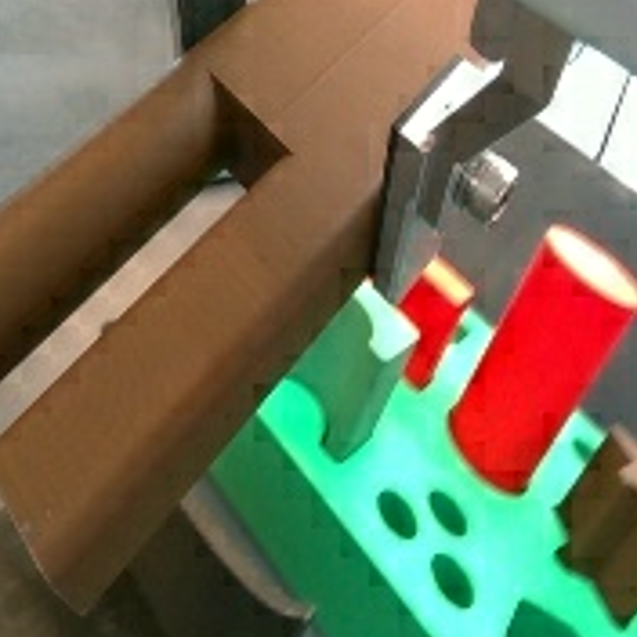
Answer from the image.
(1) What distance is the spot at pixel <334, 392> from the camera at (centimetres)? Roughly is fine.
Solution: around 29 centimetres
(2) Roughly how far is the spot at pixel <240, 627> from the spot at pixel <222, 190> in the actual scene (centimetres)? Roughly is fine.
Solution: around 36 centimetres
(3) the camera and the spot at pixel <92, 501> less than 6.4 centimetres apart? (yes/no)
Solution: no
